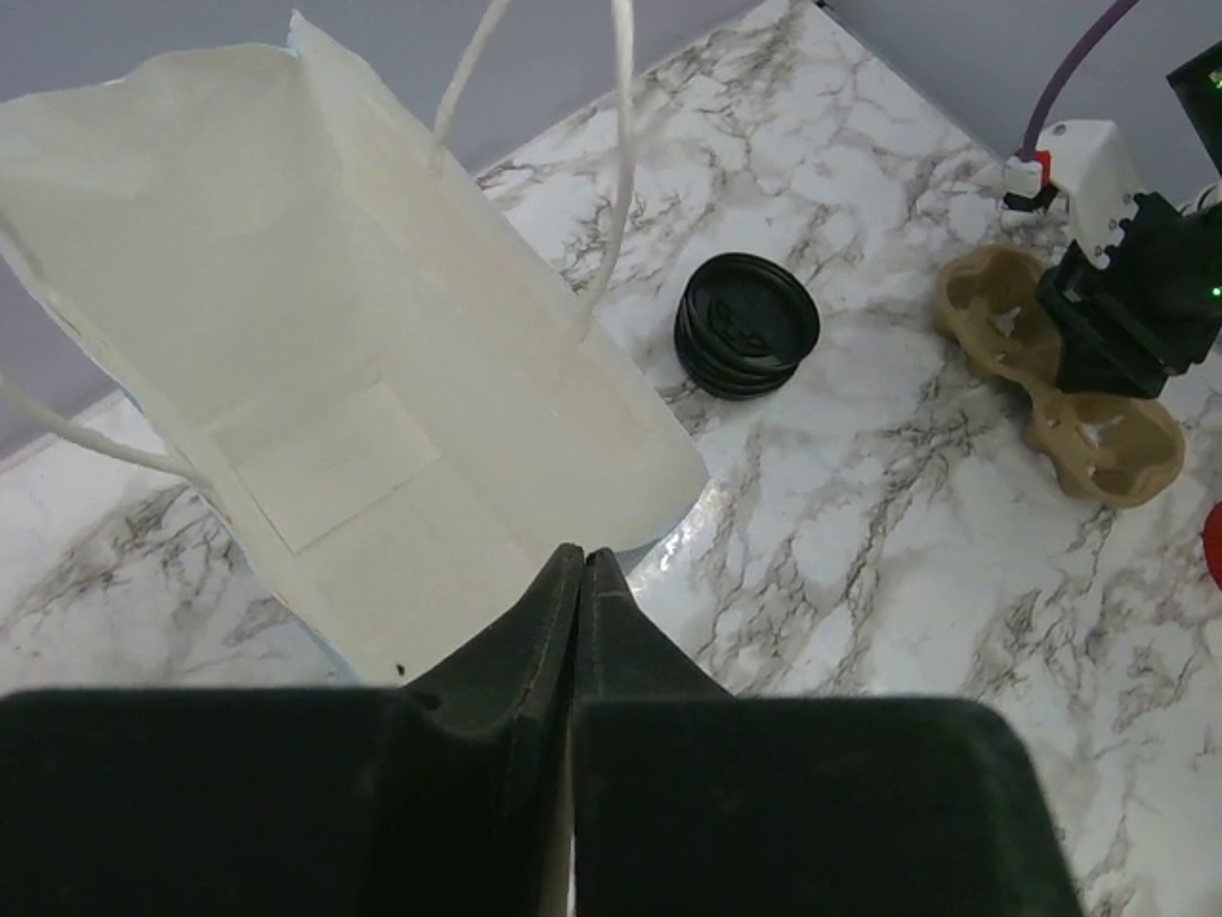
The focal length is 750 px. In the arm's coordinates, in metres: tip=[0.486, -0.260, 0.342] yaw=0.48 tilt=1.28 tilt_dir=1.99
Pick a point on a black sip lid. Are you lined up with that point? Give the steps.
Black sip lid: pixel (749, 319)
Where the gripper would land if it went straight down: (512, 708)
Gap right in the picture ≈ 0.144 m
Gap up in the picture ≈ 0.246 m
Picture right, in the arm's axes = (cos(yaw), sin(yaw)) = (cos(0.48), sin(0.48)) = (0.887, 0.462)
Picture up, in the arm's axes = (-sin(yaw), cos(yaw)) = (-0.462, 0.887)
Move = gap right · picture right + gap up · picture up = 0.144 · (0.887, 0.462) + 0.246 · (-0.462, 0.887) = (0.014, 0.285) m
Goal = tip + move = (0.486, -0.260) + (0.014, 0.285) = (0.500, 0.025) m
Length of the move = √(0.014² + 0.285²) = 0.285 m
Lined up (within 0.02 m)? 0.285 ≥ 0.02, so no
